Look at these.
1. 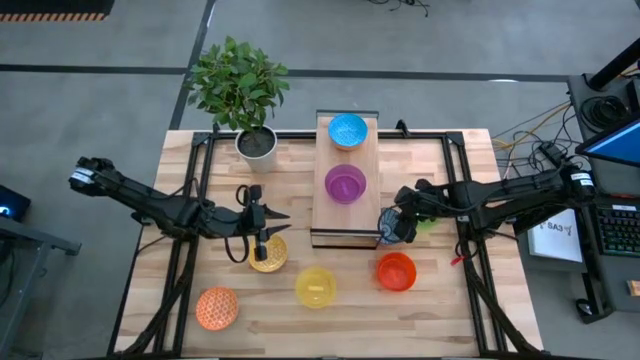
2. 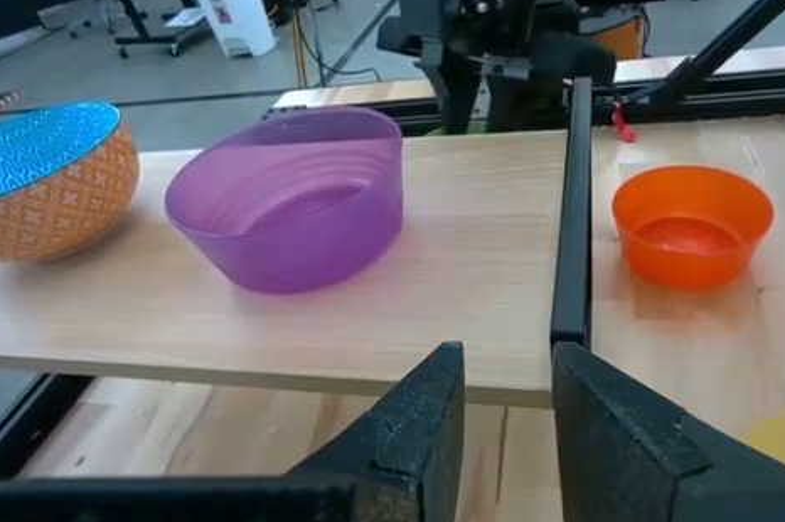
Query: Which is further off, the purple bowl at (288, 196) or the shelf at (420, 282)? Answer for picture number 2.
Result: the purple bowl
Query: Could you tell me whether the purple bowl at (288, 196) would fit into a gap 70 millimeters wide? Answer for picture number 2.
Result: no
